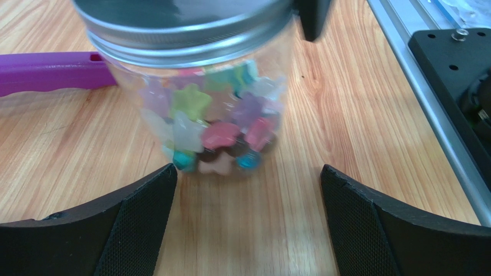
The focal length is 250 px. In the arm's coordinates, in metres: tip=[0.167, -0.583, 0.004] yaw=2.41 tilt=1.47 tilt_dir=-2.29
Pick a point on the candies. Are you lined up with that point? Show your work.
Candies: pixel (216, 129)
Where the gripper would land if lowered vertically: (247, 172)
Gap right in the image ≈ -0.010 m
Gap up in the image ≈ -0.002 m
Image right, in the arm's axes = (cos(yaw), sin(yaw)) = (cos(2.41), sin(2.41)) = (-0.744, 0.668)
Image up, in the arm's axes = (-sin(yaw), cos(yaw)) = (-0.668, -0.744)
Move = gap right × image right + gap up × image up = -0.010 × (-0.744, 0.668) + (-0.002) × (-0.668, -0.744) = (0.009, -0.005) m
New position = tip + move = (0.167, -0.583) + (0.009, -0.005) = (0.176, -0.588) m
Distance to move = √(0.009² + (-0.005)²) = 0.010 m
Lined up (within 0.02 m)? 0.010 < 0.02, so yes
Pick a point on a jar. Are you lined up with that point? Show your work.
Jar: pixel (173, 74)
Where the gripper would land if lowered vertically: (247, 172)
Gap right in the image ≈ -0.019 m
Gap up in the image ≈ -0.005 m, ignoring height (the point only appears above the landing spot because of the viewpoint)
Image right, in the arm's axes = (cos(yaw), sin(yaw)) = (cos(2.41), sin(2.41)) = (-0.744, 0.668)
Image up, in the arm's axes = (-sin(yaw), cos(yaw)) = (-0.668, -0.744)
Move = gap right × image right + gap up × image up = -0.019 × (-0.744, 0.668) + (-0.005) × (-0.668, -0.744) = (0.017, -0.009) m
New position = tip + move = (0.167, -0.583) + (0.017, -0.009) = (0.184, -0.592) m
Distance to move = √(0.017² + (-0.009)²) = 0.019 m
Lined up (within 0.02 m)? 0.019 < 0.02, so yes
